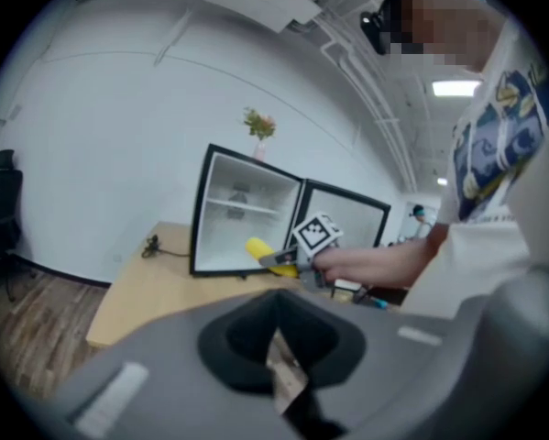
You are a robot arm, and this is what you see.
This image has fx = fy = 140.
Is the fridge at pixel (242, 213) more remote from the camera than the corn at pixel (255, 247)?
[A] No [B] Yes

[B] Yes

What's the camera depth reading for the spot at (170, 196)?
[A] 518 mm [B] 895 mm

[B] 895 mm

Please compute the straight-line distance between the corn at pixel (255, 247) and the fridge at pixel (242, 213).
[A] 381 mm [B] 213 mm

[A] 381 mm

i need the depth for the spot at (149, 248)
[A] 346 mm [B] 976 mm [C] 489 mm [D] 691 mm

[C] 489 mm

Can you tell if the spot at (194, 218) is closer to the camera than the spot at (397, 218)?
[A] Yes [B] No

[A] Yes

Compute the depth of the spot at (337, 127) in camera coordinates.
[A] 1158 mm [B] 809 mm [C] 1657 mm

[C] 1657 mm

